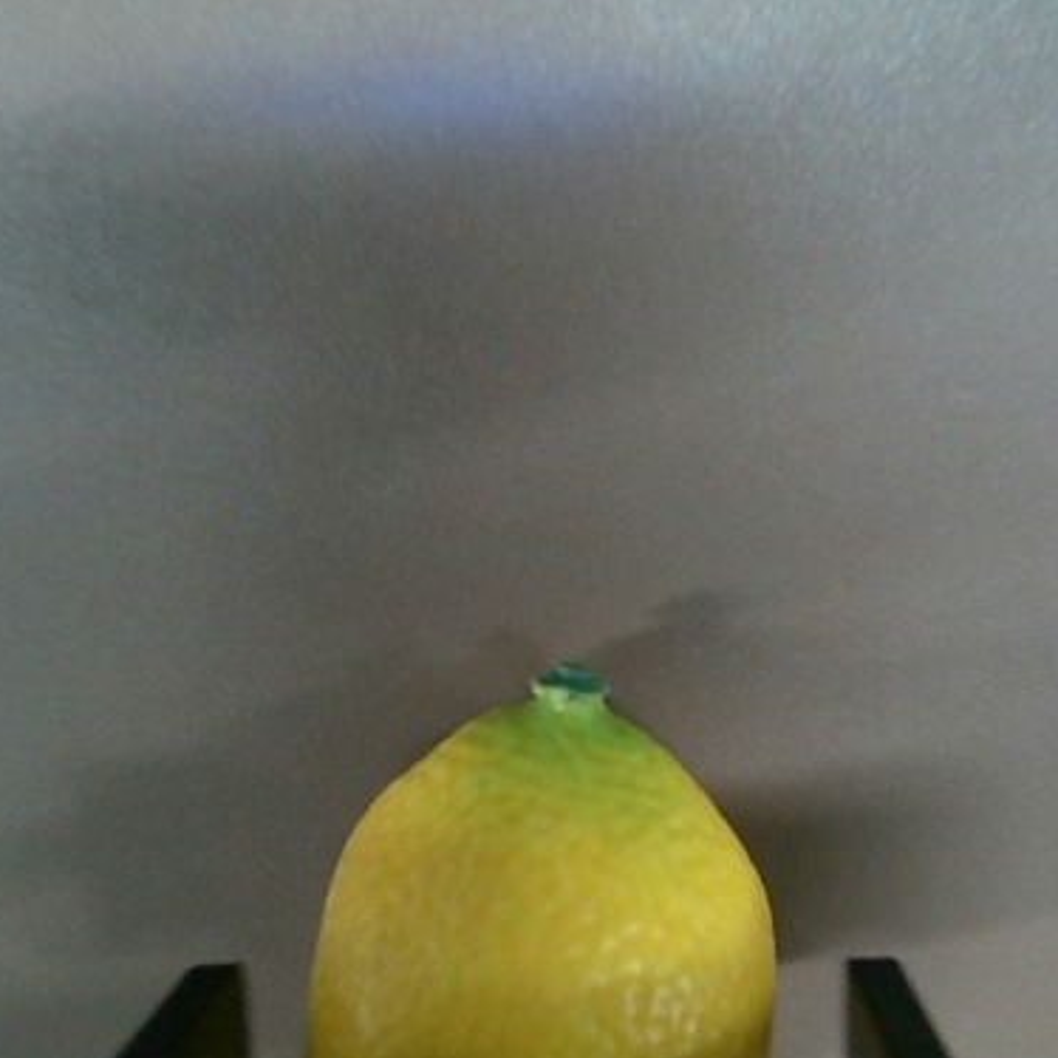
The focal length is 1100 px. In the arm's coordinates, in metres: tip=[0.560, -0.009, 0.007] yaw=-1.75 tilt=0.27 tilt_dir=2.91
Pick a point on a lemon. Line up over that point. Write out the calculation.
Lemon: at (541, 994)
Where the gripper would land: (555, 909)
Gap right in the image ≈ 0.003 m
Gap up in the image ≈ 0.030 m (measured in the arm's xy plane; from this camera angle, the point appears below the landing spot)
Image right, in the arm's axes = (cos(yaw), sin(yaw)) = (cos(-1.75), sin(-1.75)) = (-0.178, -0.984)
Image up, in the arm's axes = (-sin(yaw), cos(yaw)) = (0.984, -0.178)
Move = gap right · image right + gap up · image up = 0.003 · (-0.178, -0.984) + 0.030 · (0.984, -0.178) = (0.029, -0.008) m
New position = tip + move = (0.560, -0.009) + (0.029, -0.008) = (0.589, -0.017) m
Length of the move = √(0.029² + (-0.008)²) = 0.030 m
Lined up already (within 0.02 m)? 0.030 ≥ 0.02, so no
